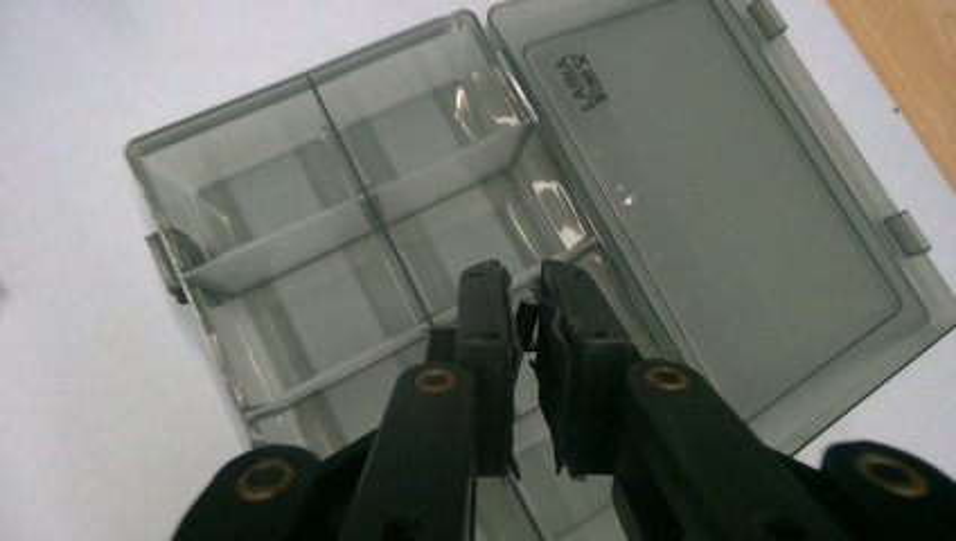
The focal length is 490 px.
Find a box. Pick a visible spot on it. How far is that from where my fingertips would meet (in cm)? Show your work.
Where the fingertips would meet: pixel (515, 299), depth ≈ 11.2 cm
Box: pixel (609, 136), depth ≈ 20.3 cm
Forward = object depth - fingertip depth = 20.3 - 11.2 = 9.1 cm
Right of the fingertips ≈ 4.6 cm
Down from the fingertips ≈ -6.2 cm
Distance = sqrt(forward^2 + right^2 + down^2) = sqrt(9.1^2 + 4.6^2 + (-6.2)^2) = 11.9 cm
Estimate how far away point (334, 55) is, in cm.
21.7
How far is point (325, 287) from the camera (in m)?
0.197
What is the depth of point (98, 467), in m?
0.179
